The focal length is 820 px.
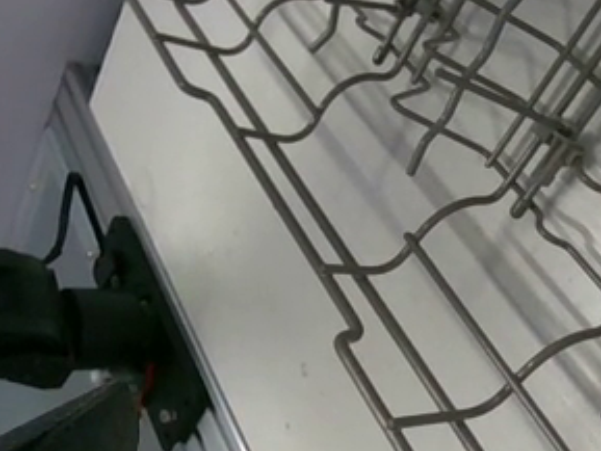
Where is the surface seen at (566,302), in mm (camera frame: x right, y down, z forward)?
(116, 33, 345)

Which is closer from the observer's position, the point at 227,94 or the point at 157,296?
the point at 227,94

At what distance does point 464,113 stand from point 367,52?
0.085m

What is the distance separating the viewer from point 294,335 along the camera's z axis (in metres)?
0.510

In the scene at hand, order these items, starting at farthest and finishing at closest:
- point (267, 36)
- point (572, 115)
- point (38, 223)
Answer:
1. point (38, 223)
2. point (267, 36)
3. point (572, 115)

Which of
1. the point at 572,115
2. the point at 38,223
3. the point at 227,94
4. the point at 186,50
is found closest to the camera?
the point at 572,115

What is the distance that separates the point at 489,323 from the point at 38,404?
62.0 cm

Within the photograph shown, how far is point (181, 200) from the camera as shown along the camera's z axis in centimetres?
63.7

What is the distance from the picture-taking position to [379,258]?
447 millimetres

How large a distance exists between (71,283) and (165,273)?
0.190 metres

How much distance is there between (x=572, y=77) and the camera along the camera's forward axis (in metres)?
0.349

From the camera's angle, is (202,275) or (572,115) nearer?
(572,115)

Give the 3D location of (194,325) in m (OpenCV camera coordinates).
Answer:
(-0.077, 0.074, 0.611)

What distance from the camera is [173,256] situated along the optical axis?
0.643m

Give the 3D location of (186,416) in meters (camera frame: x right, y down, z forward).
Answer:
(-0.082, 0.139, 0.596)

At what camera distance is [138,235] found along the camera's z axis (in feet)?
2.233

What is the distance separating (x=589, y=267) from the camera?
0.334 m

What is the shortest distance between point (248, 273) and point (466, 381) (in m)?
0.205

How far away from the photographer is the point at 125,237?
0.690 m

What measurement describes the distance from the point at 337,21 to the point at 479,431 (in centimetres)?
24.8

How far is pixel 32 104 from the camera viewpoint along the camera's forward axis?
2.741ft

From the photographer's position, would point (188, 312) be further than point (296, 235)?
Yes

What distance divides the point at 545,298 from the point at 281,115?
23.5 centimetres
